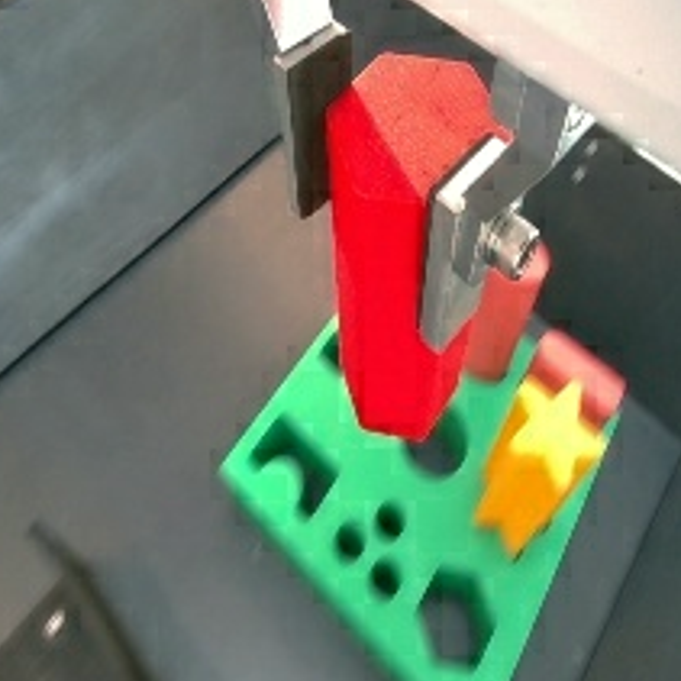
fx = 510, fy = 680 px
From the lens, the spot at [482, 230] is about 0.109m away.
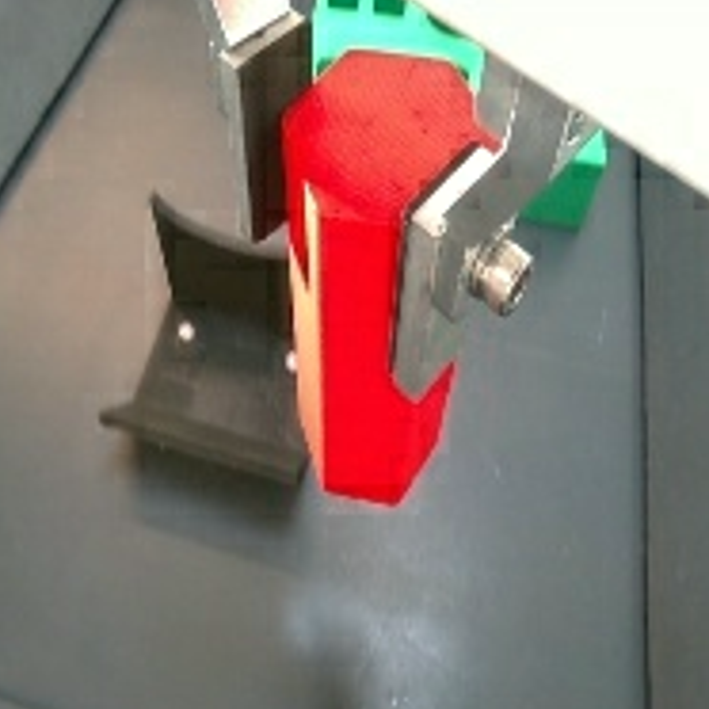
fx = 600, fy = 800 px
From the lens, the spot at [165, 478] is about 0.365m away.
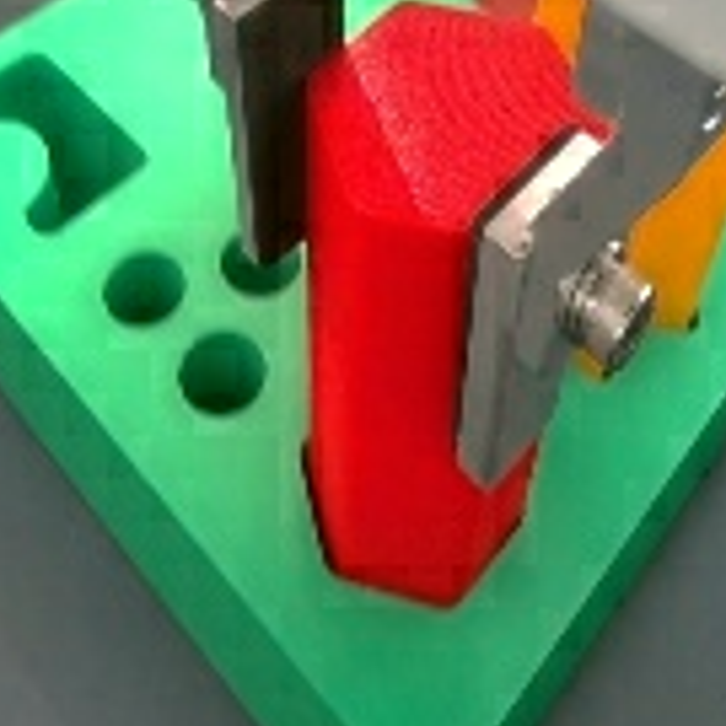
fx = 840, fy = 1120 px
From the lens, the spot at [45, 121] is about 0.292m away.
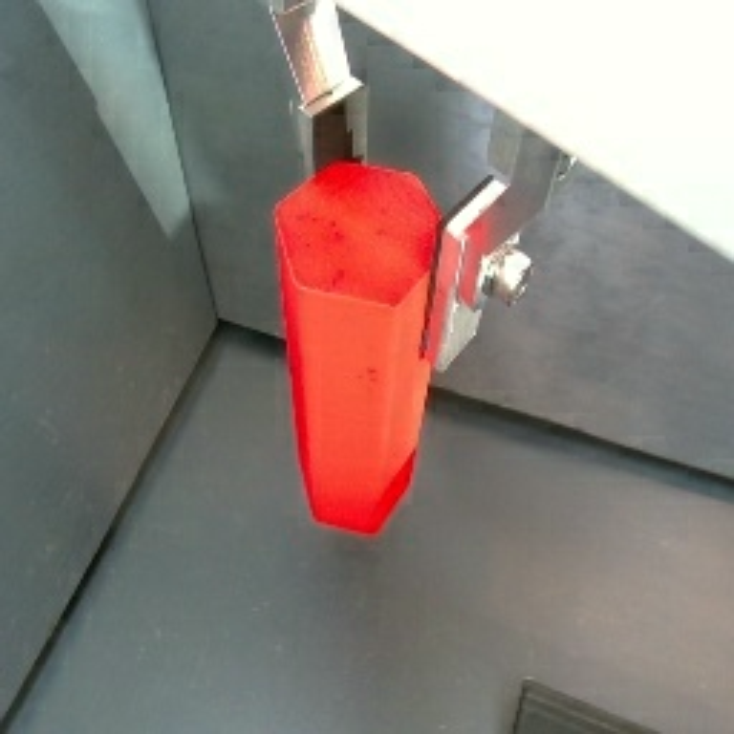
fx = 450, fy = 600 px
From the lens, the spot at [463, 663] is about 0.210m away.
